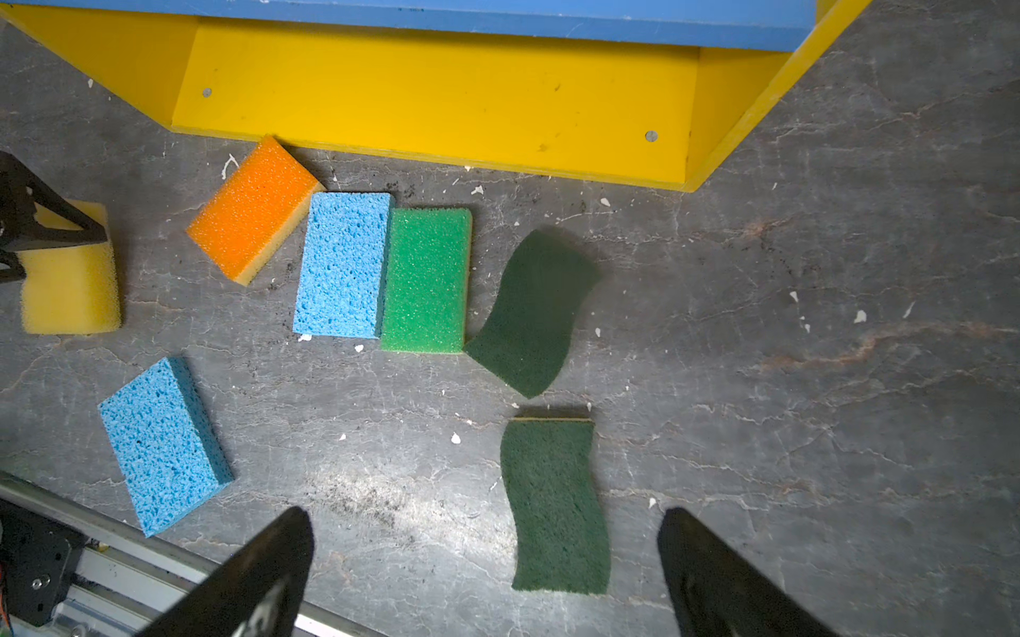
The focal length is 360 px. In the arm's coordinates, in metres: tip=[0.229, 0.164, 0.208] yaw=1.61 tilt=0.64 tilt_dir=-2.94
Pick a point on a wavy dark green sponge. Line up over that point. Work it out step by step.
Wavy dark green sponge: at (543, 449)
Where the gripper would land: (513, 431)
Offset right in the image ≈ 0.022 m
Offset up in the image ≈ -0.012 m
Image right, in the arm's axes = (cos(yaw), sin(yaw)) = (cos(1.61), sin(1.61)) = (-0.039, 0.999)
Image up, in the arm's axes = (-sin(yaw), cos(yaw)) = (-0.999, -0.039)
Move = offset right × image right + offset up × image up = 0.022 × (-0.039, 0.999) + (-0.012) × (-0.999, -0.039) = (0.011, 0.022) m
Target = tip + move = (0.229, 0.164) + (0.011, 0.022) = (0.240, 0.186) m
Length of the move = √(0.011² + 0.022²) = 0.025 m
Lined up before moving (within 0.02 m)? 0.025 ≥ 0.02, so no
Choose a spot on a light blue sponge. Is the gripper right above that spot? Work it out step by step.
Light blue sponge: at (164, 443)
Where the gripper would land: (513, 431)
Offset right in the image ≈ -0.300 m
Offset up in the image ≈ -0.011 m
Image right, in the arm's axes = (cos(yaw), sin(yaw)) = (cos(1.61), sin(1.61)) = (-0.039, 0.999)
Image up, in the arm's axes = (-sin(yaw), cos(yaw)) = (-0.999, -0.039)
Move = offset right × image right + offset up × image up = -0.300 × (-0.039, 0.999) + (-0.011) × (-0.999, -0.039) = (0.023, -0.299) m
Target = tip + move = (0.229, 0.164) + (0.023, -0.299) = (0.252, -0.135) m
Length of the move = √(0.023² + (-0.299)²) = 0.300 m
Lined up (within 0.02 m)? 0.300 ≥ 0.02, so no
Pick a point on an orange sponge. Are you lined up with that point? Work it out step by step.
Orange sponge: at (256, 208)
Where the gripper would land: (513, 431)
Offset right in the image ≈ -0.228 m
Offset up in the image ≈ 0.182 m
Image right, in the arm's axes = (cos(yaw), sin(yaw)) = (cos(1.61), sin(1.61)) = (-0.039, 0.999)
Image up, in the arm's axes = (-sin(yaw), cos(yaw)) = (-0.999, -0.039)
Move = offset right × image right + offset up × image up = -0.228 × (-0.039, 0.999) + 0.182 × (-0.999, -0.039) = (-0.173, -0.235) m
Target = tip + move = (0.229, 0.164) + (-0.173, -0.235) = (0.056, -0.071) m
Length of the move = √((-0.173)² + (-0.235)²) = 0.292 m
Lined up (within 0.02 m)? 0.292 ≥ 0.02, so no
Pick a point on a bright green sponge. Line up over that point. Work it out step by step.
Bright green sponge: at (430, 233)
Where the gripper would land: (513, 431)
Offset right in the image ≈ -0.066 m
Offset up in the image ≈ 0.151 m
Image right, in the arm's axes = (cos(yaw), sin(yaw)) = (cos(1.61), sin(1.61)) = (-0.039, 0.999)
Image up, in the arm's axes = (-sin(yaw), cos(yaw)) = (-0.999, -0.039)
Move = offset right × image right + offset up × image up = -0.066 × (-0.039, 0.999) + 0.151 × (-0.999, -0.039) = (-0.148, -0.072) m
Target = tip + move = (0.229, 0.164) + (-0.148, -0.072) = (0.081, 0.092) m
Length of the move = √((-0.148)² + (-0.072)²) = 0.165 m
Lined up before moving (within 0.02 m)? 0.165 ≥ 0.02, so no
